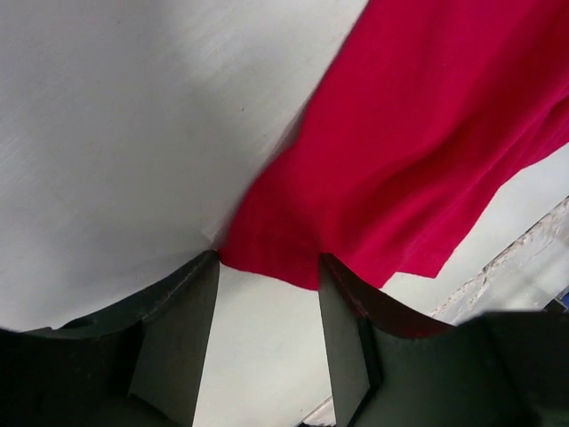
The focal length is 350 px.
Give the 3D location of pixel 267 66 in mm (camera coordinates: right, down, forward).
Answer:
(-4, -47, 108)

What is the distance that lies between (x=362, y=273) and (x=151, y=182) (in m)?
0.115

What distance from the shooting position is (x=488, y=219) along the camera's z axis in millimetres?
275

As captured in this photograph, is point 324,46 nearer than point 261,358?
Yes

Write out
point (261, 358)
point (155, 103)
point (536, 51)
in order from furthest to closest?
point (261, 358)
point (536, 51)
point (155, 103)

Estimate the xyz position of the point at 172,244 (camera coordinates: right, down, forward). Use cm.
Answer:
(-4.1, 1.0, 13.3)

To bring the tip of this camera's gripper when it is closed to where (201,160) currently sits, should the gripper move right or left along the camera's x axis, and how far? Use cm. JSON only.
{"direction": "left", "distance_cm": 2.1}

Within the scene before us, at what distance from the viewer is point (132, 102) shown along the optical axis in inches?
3.74

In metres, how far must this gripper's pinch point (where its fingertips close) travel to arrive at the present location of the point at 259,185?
0.033

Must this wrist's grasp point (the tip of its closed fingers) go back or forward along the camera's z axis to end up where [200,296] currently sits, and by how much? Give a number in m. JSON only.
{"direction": "back", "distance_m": 0.034}

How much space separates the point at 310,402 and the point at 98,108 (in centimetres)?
32.9

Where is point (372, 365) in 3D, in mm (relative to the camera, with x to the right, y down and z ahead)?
(17, 28, 66)

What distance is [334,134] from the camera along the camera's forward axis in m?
0.134

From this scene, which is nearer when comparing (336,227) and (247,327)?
(336,227)

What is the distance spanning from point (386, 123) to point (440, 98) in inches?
0.96

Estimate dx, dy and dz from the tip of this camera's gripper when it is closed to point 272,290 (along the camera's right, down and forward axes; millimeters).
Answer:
(1, 21, 36)

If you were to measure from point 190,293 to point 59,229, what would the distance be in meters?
0.046

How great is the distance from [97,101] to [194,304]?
63 millimetres

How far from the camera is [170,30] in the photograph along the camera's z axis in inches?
3.50

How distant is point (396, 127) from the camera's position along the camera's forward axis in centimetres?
14.3

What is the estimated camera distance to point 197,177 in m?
0.120

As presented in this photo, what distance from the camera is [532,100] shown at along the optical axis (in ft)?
0.489

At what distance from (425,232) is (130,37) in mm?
153

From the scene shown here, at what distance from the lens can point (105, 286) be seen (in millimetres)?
129

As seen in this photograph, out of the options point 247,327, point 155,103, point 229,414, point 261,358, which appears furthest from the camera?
point 229,414

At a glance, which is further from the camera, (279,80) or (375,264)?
(375,264)

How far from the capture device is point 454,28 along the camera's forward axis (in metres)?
0.127
